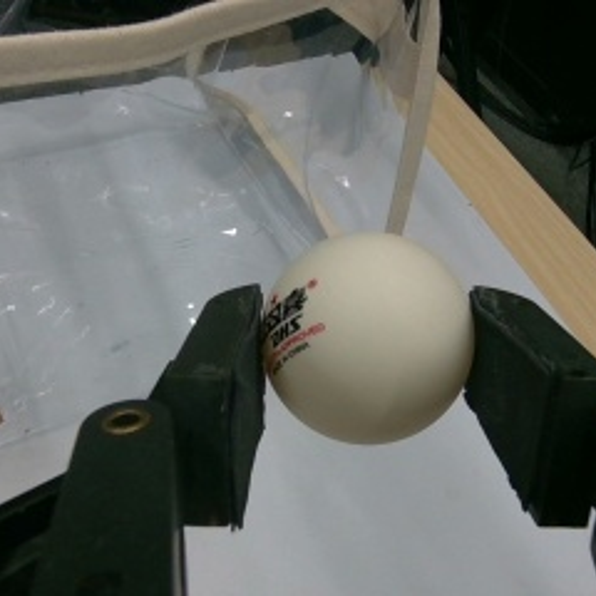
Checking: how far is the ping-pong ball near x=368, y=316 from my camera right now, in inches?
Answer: 3.2 inches.
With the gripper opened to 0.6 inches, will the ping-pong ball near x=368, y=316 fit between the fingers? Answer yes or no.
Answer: No.
